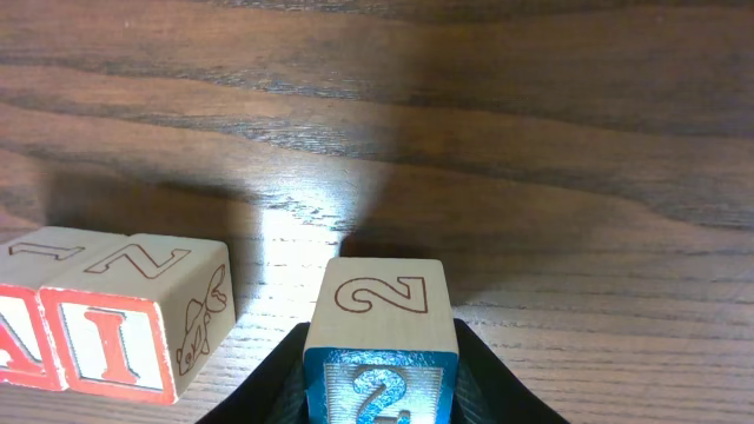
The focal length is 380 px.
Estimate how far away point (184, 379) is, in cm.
9.2
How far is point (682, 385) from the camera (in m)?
0.103
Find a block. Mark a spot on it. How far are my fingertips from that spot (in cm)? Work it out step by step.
Where the fingertips would meet: at (372, 350), depth ≈ 9.5 cm
Block: at (381, 349), depth ≈ 7.3 cm
Forward = object depth - fingertip depth = 7.3 - 9.5 = -2.2 cm
Right of the fingertips ≈ 0.2 cm
Down from the fingertips ≈ -0.8 cm
Total distance = sqrt(forward^2 + right^2 + down^2) = sqrt((-2.2)^2 + 0.2^2 + (-0.8)^2) = 2.3 cm
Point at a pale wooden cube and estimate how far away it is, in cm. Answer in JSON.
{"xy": [53, 249], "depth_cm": 10.1}
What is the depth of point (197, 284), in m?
0.095
